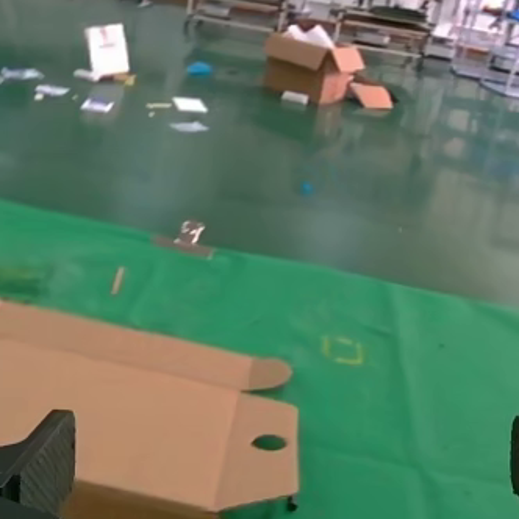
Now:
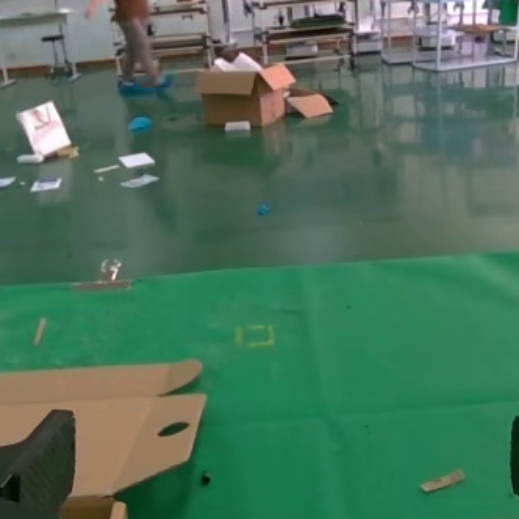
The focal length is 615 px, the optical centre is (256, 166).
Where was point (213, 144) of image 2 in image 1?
[266, 109]
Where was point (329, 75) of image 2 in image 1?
[392, 70]
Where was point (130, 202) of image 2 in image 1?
[172, 143]
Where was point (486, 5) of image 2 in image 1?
out of view
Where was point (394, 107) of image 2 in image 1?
[449, 118]
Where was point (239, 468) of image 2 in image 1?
[329, 502]
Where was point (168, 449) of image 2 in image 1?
[271, 470]
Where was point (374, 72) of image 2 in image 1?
[439, 79]
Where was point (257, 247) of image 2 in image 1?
[289, 225]
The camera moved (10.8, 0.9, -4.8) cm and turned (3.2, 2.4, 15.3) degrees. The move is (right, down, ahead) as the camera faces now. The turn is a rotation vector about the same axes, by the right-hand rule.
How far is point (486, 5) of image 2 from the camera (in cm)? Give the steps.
Match in image 1: out of view, so can't triangulate
Depth ≈ 610.1 cm
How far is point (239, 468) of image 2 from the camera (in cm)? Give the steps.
Match in image 1: (329, 502)
Lens distortion: small
With the camera's turn undone = (329, 502) rotated by (-3.2, -2.4, -15.3) degrees = (398, 516)
Parallax in x = 398 - 239 = 159 px
Pixels from centre = 398 - 256 = 142 px
Depth = (focal length * move right - pixels from centre * move ahead) / parallax = (615 * 10.8 - 142 * (-4.8)) / 159 = (6642 - (-681.6)) / 159 = 7323.6 / 159 = 46.1 cm
